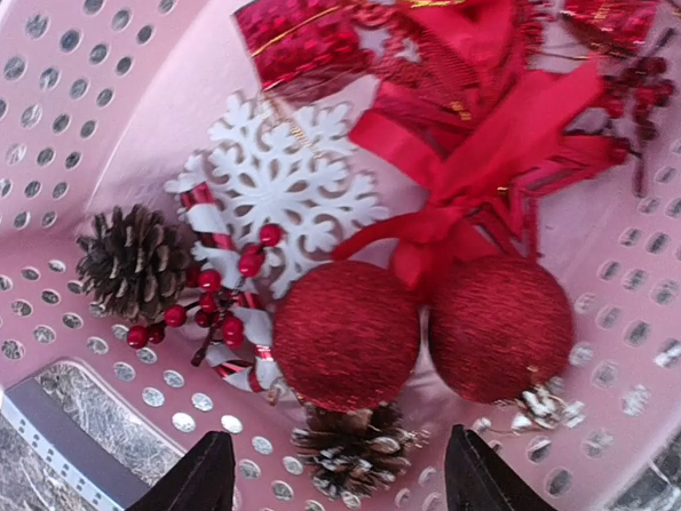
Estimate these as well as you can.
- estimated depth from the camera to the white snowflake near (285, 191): 0.143 metres
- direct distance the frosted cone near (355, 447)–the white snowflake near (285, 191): 0.104 metres
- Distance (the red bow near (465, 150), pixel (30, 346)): 0.163 metres
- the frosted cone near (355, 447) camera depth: 0.145 metres
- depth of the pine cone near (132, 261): 0.121 metres
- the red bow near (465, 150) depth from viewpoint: 0.126 metres
